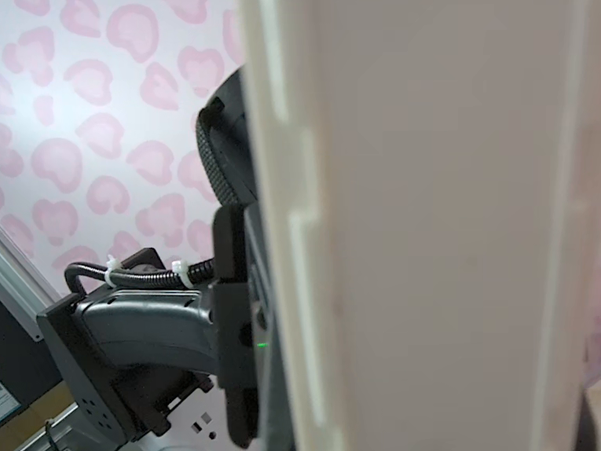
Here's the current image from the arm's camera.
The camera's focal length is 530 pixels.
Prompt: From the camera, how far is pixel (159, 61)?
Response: roughly 31.4 in

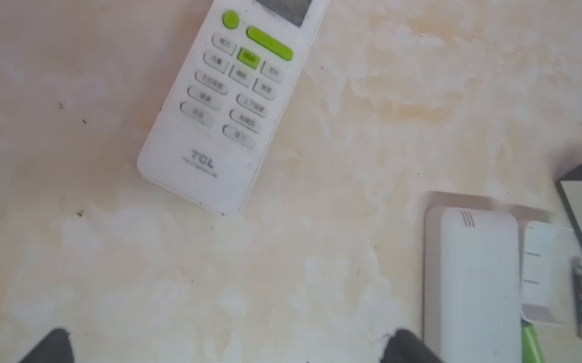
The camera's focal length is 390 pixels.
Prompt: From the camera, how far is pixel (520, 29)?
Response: roughly 10.8 in

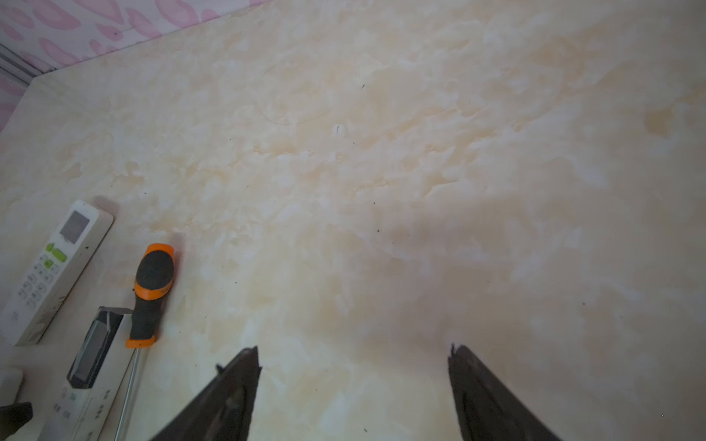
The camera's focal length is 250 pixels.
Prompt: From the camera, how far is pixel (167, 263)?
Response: roughly 8.6 in

